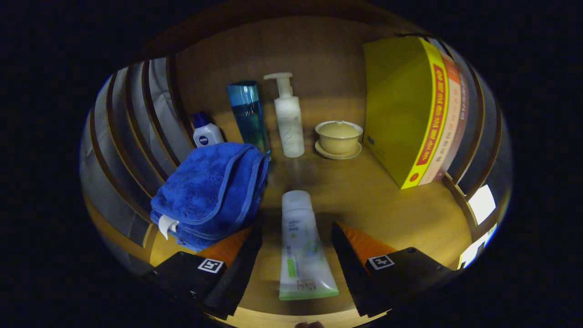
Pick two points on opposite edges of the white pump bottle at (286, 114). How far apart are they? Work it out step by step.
True span ≈ 4.4 cm
Edges: (276, 117), (300, 111)
Apparent span = √((300 - 276)² + (117 - 111)²) = 25 px
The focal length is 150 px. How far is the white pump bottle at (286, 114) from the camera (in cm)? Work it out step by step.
Depth = focal length × true span / apparent span = 150 × 4.4 / 25 = 26.4 cm
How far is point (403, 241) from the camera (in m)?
0.138
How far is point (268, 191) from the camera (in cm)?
24.5
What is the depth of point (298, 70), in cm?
21.8
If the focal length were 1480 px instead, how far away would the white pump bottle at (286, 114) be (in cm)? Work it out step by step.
Depth = focal length × true span / apparent span = 1480 × 4.4 / 25 = 260.5 cm
